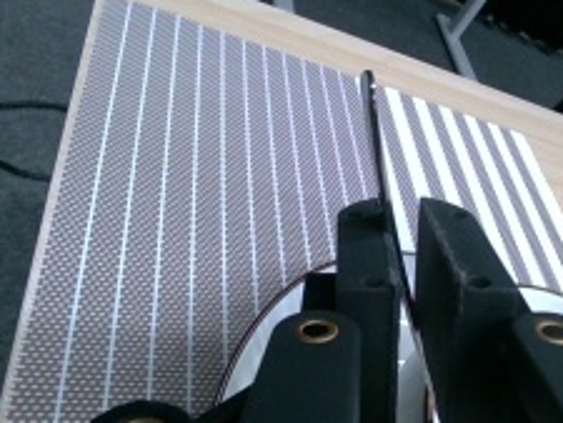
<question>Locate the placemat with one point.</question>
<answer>(198,158)</answer>
